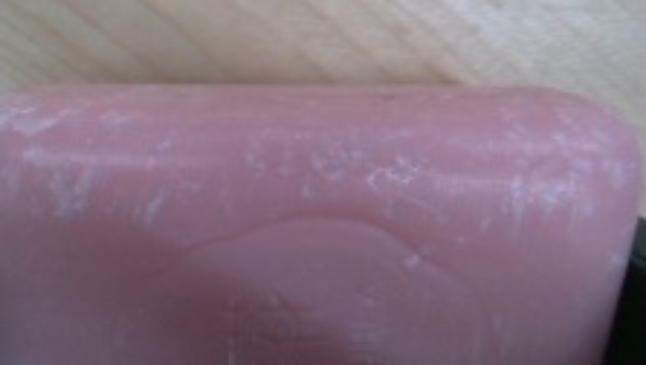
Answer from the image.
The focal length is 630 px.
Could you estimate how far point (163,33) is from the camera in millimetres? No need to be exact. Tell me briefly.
Approximately 93 mm.
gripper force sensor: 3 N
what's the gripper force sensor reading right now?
the gripper force sensor reads 3 N.
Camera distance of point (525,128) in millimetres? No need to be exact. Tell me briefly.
It's about 66 mm away.
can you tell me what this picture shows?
it's a close-up of a scuffed pink bar that looks like soap, on a light wood-grain surface, with a bit of something black at the right edge.
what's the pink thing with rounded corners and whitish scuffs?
looks like a bar of soap
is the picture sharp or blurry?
pretty blurry
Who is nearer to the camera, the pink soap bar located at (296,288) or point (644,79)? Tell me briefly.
The pink soap bar located at (296,288) is the nearer one.
